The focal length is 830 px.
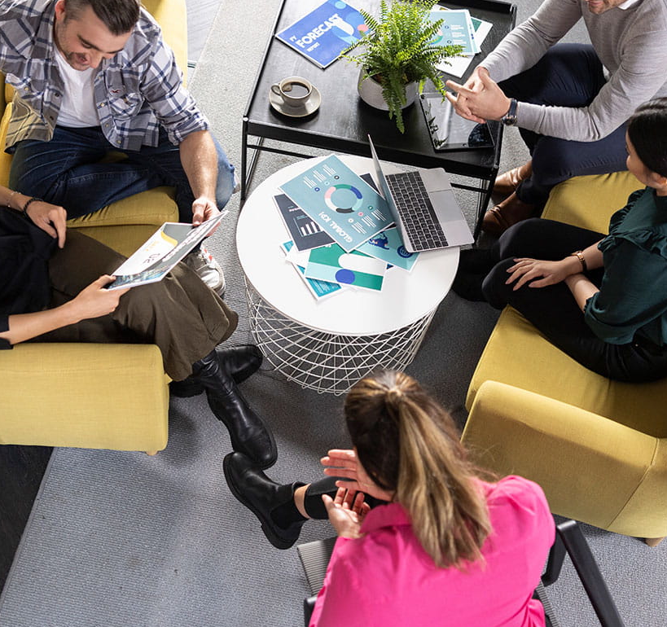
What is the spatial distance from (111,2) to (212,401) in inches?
46.0

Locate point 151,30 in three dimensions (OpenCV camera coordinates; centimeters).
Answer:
(-53, -82, 236)

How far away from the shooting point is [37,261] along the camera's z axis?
221 centimetres

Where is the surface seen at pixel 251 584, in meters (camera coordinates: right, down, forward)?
(-0.23, 0.75, 2.32)

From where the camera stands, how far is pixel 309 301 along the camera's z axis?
7.67 feet

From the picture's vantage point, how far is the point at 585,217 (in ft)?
8.82

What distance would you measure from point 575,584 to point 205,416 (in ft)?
3.87

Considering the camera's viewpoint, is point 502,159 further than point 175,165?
Yes

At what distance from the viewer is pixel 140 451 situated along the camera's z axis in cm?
249

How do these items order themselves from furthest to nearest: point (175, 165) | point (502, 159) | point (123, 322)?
point (502, 159) > point (175, 165) > point (123, 322)

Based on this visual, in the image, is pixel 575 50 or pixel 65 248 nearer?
pixel 65 248

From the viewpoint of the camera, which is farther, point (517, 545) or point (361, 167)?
point (361, 167)

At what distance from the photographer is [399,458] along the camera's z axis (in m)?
1.38

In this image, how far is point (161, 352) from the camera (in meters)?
2.20

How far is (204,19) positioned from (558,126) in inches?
68.7

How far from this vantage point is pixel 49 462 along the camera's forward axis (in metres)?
2.46

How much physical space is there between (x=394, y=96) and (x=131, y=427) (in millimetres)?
1280

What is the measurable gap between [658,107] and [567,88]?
0.94 m

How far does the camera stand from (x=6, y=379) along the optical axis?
6.50 feet

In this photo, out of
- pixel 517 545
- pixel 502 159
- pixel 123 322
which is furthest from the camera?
pixel 502 159

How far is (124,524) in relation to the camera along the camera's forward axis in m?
2.38

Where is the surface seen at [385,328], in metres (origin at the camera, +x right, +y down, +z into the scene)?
(0.14, 0.04, 2.31)

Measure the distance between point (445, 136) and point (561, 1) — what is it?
59 centimetres
